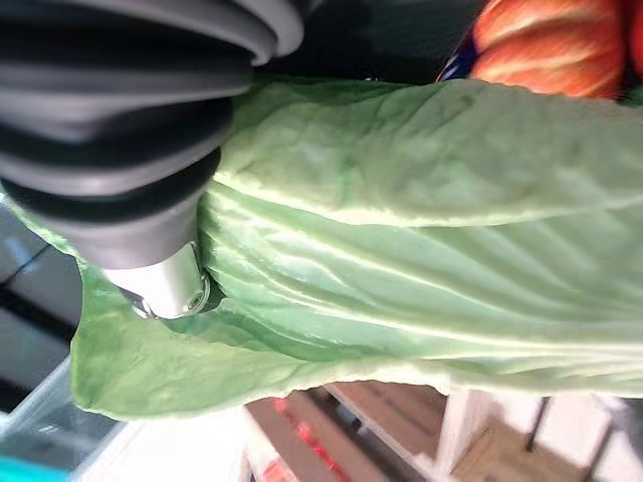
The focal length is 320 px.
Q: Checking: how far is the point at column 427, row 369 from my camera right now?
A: Approximately 8.4 cm.
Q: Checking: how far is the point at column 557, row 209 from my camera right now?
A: Approximately 5.6 cm.
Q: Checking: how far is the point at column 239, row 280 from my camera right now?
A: Approximately 8.9 cm.
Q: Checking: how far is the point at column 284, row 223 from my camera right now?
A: Approximately 7.6 cm.
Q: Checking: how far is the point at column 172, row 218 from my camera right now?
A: Approximately 7.1 cm.
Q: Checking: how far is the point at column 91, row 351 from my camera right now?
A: Approximately 12.0 cm.
